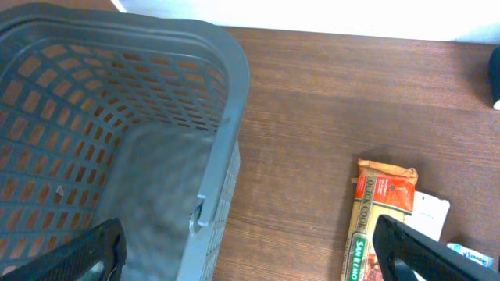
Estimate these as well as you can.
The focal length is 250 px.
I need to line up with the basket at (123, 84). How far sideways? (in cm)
18.5 centimetres left.

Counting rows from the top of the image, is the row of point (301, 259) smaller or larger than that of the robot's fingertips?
Larger.

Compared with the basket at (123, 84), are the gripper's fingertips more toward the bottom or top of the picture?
Bottom.

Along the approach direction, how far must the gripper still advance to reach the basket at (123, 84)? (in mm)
Approx. 295 millimetres.

